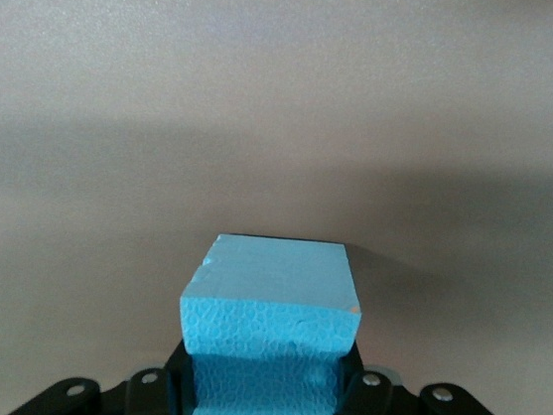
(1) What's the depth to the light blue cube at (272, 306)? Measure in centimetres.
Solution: about 12.2 centimetres
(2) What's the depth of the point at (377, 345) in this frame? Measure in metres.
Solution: about 0.199 metres
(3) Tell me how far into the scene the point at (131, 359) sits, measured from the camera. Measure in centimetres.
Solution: about 21.0 centimetres
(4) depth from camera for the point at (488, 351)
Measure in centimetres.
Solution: about 19.7 centimetres
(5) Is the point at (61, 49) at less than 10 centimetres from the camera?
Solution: no
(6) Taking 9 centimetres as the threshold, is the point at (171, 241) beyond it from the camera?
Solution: yes
